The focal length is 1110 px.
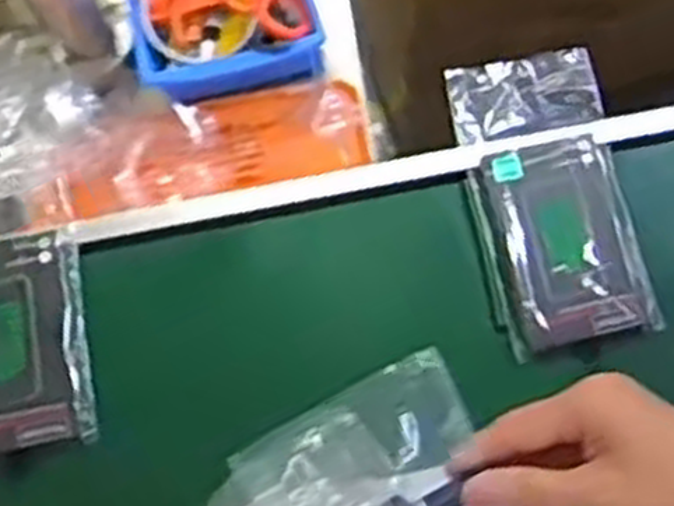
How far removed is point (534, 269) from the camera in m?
0.699

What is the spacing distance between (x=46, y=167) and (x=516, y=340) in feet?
1.179

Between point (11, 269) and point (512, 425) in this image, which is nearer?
point (512, 425)

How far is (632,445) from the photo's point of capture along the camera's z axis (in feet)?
1.520

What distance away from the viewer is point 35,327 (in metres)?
0.721

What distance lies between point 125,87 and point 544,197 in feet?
1.093

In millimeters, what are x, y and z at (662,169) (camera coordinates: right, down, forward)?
(313, -80, 1043)

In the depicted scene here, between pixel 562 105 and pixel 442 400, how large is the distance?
0.983 ft

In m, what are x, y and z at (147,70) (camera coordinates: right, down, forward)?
(-0.131, -0.128, 0.795)

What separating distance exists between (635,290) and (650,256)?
16.94 inches

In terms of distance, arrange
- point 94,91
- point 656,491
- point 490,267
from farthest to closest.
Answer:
1. point 94,91
2. point 490,267
3. point 656,491

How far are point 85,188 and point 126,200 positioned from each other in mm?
30

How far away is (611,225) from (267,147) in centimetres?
26.5

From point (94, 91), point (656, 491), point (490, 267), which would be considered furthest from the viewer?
point (94, 91)

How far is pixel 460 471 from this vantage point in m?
0.496

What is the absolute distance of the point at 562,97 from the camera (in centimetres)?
72.6

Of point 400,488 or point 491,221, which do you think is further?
point 491,221

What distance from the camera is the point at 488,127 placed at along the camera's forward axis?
736 millimetres

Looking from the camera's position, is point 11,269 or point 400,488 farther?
point 11,269

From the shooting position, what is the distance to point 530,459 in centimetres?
48.6

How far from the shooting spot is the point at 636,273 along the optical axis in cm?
69.4

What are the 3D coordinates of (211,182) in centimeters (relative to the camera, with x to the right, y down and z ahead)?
(-8.9, -5.1, 81.8)

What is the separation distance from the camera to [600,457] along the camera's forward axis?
466 mm
